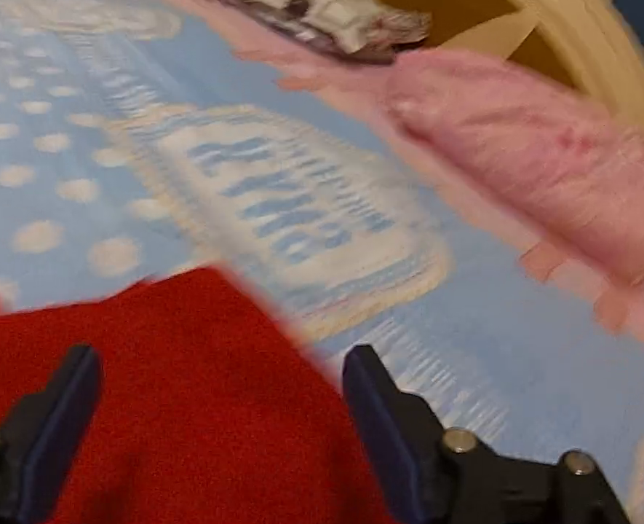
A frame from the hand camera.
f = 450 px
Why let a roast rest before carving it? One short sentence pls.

Resting helps the meat hold on to its juices when it's cut.

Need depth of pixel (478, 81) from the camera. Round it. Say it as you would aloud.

Sixty-seven centimetres.

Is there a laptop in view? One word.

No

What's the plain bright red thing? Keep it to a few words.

A piece of red fabric

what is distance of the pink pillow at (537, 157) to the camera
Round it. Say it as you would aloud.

Sixty-three centimetres.

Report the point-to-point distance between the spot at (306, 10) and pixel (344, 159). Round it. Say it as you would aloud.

Sixty-two centimetres.

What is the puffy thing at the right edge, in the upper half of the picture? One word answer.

Pillow

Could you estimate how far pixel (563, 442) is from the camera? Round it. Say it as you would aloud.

Twenty-nine centimetres.

